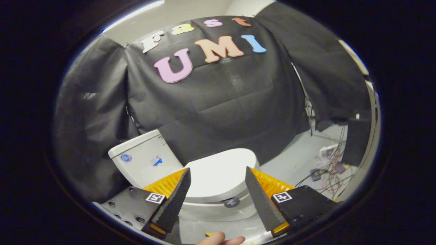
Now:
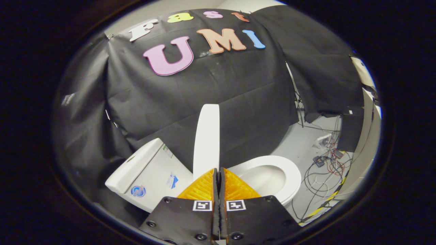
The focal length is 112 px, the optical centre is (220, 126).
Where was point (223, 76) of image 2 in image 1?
[218, 82]
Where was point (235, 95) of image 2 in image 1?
[229, 99]
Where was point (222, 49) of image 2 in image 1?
[218, 58]
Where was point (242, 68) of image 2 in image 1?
[238, 74]
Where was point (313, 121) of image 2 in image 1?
[324, 130]
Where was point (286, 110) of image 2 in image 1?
[289, 115]
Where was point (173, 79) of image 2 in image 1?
[176, 86]
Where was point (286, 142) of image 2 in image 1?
[289, 150]
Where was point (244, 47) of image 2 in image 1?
[241, 52]
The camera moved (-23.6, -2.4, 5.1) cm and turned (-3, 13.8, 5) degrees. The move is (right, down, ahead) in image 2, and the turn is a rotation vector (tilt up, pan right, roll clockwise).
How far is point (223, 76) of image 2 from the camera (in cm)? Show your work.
Same point in image 1: (218, 82)
Lens distortion: too large to triangulate
Depth ≈ 63.5 cm
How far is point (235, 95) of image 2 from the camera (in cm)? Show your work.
Same point in image 1: (229, 99)
Lens distortion: too large to triangulate
Depth ≈ 68.7 cm
